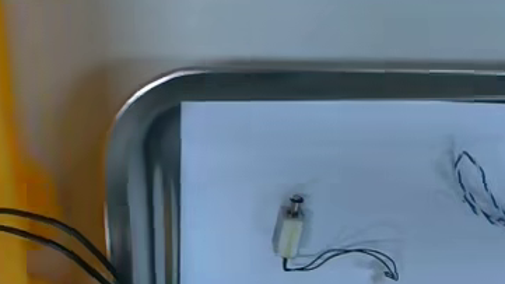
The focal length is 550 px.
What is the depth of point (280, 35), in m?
0.232
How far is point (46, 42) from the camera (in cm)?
21.7
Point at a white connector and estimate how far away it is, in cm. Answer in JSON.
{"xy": [288, 231], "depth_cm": 24.9}
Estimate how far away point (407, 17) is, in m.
0.238
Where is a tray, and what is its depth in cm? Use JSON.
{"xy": [143, 151], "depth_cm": 22.1}
